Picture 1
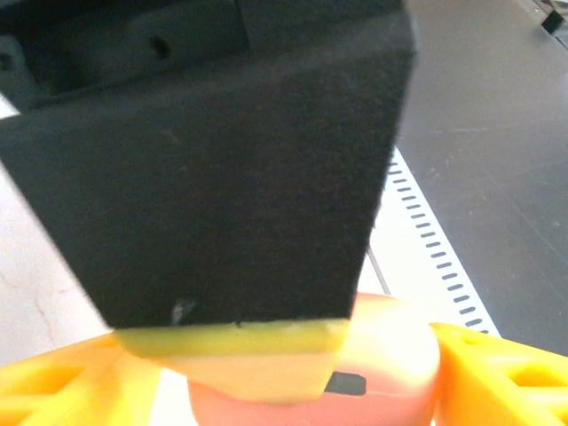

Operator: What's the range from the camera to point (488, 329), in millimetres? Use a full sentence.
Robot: Measured from the camera, point (488, 329) is 304 mm away.
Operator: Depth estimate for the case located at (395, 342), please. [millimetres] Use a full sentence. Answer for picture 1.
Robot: Seen from the camera, the case located at (395, 342) lies at a depth of 71 mm.
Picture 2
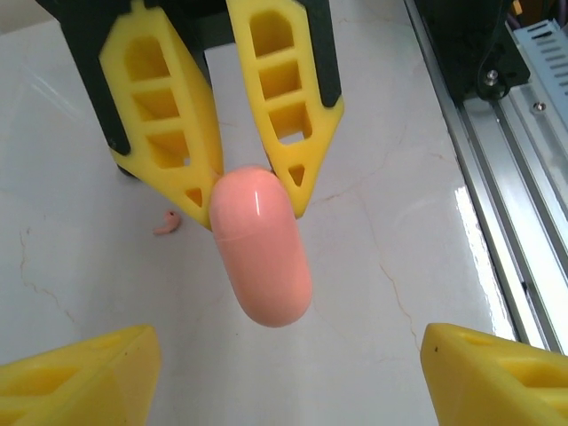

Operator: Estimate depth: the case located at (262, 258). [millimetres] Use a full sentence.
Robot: The distance between the camera and the case located at (262, 258) comes out to 88 mm.
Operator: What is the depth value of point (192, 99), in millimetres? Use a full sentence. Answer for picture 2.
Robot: The picture puts point (192, 99) at a depth of 96 mm.
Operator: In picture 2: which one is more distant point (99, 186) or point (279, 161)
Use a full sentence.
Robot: When point (99, 186) and point (279, 161) are compared by camera distance, the farther is point (99, 186).
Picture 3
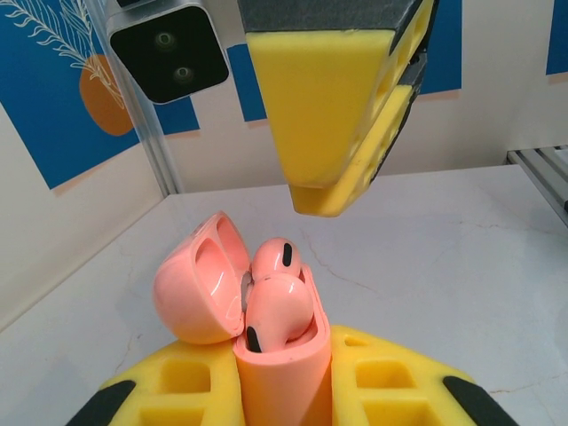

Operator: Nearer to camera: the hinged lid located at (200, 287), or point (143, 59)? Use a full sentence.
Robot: Between the hinged lid located at (200, 287) and point (143, 59), the lens is nearest to the hinged lid located at (200, 287).
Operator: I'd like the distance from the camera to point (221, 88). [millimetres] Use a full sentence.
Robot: The camera sees point (221, 88) at a depth of 722 mm.
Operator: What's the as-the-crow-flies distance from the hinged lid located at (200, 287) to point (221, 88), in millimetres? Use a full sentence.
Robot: Between the hinged lid located at (200, 287) and point (221, 88), the distance is 720 mm.
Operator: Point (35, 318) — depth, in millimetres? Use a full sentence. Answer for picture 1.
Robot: The estimated depth of point (35, 318) from the camera is 257 mm.
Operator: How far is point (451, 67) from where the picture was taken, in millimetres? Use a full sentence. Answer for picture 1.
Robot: Point (451, 67) sits 485 mm from the camera.
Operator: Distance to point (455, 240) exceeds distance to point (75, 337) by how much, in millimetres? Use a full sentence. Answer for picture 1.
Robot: The additional distance from the camera to point (455, 240), beyond point (75, 337), is 91 mm.
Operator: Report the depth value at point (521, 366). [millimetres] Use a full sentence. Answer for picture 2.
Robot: Looking through the camera, point (521, 366) is about 68 mm away.
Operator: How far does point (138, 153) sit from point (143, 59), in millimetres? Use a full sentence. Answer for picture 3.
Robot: A straight line from point (143, 59) to point (138, 153) would be 695 mm long.
